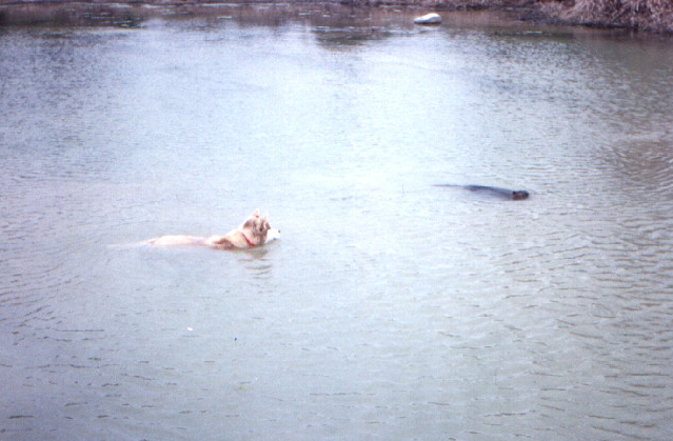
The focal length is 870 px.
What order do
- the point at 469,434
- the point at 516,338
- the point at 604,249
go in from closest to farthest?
the point at 469,434
the point at 516,338
the point at 604,249

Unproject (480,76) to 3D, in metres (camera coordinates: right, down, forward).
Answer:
(3.46, -3.46, 20.73)

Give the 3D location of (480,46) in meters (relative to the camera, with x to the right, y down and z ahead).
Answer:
(4.28, -5.15, 25.67)

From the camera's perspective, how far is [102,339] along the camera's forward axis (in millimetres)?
7657

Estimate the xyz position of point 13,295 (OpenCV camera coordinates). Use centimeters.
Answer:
(-316, 73, 854)

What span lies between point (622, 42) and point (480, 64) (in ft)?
18.5

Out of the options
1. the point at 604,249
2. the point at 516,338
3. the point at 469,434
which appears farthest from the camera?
the point at 604,249

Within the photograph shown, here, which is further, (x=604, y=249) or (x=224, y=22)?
(x=224, y=22)

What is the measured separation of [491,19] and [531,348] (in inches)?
1086

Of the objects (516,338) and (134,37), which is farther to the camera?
(134,37)

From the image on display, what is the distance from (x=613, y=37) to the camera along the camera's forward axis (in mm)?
26644

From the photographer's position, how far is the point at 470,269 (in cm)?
919

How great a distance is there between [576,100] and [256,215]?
10062 millimetres

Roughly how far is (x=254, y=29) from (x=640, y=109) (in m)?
17.9

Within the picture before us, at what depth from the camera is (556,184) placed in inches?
478

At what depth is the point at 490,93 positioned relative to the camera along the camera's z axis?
737 inches

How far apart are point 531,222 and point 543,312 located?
2.50 meters

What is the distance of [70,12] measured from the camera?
3782cm

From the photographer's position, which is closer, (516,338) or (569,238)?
(516,338)

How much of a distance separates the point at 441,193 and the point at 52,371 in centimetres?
623

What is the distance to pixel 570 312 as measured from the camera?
816cm

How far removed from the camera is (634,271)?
9.09 m

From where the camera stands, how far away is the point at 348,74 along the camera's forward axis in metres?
21.7
